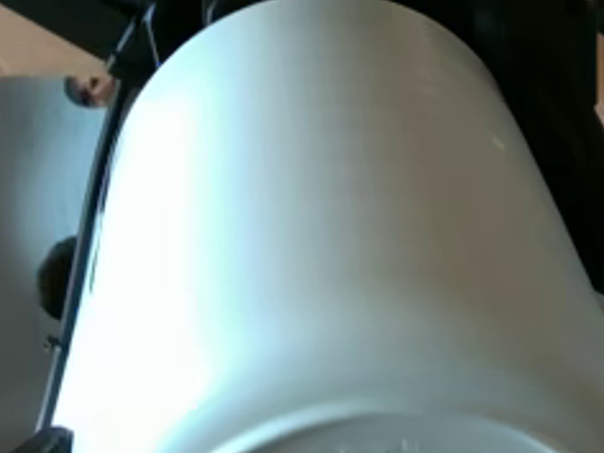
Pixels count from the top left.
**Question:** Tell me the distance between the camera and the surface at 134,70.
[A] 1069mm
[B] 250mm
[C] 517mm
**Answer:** [B] 250mm

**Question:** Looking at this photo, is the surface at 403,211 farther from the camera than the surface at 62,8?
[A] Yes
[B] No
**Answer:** [B] No

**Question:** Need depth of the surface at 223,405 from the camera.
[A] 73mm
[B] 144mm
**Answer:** [A] 73mm

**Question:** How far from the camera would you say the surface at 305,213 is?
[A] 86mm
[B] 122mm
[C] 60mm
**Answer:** [A] 86mm

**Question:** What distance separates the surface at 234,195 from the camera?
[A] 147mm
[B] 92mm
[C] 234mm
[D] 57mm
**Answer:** [B] 92mm

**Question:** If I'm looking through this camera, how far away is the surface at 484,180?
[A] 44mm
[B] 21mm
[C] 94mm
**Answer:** [C] 94mm

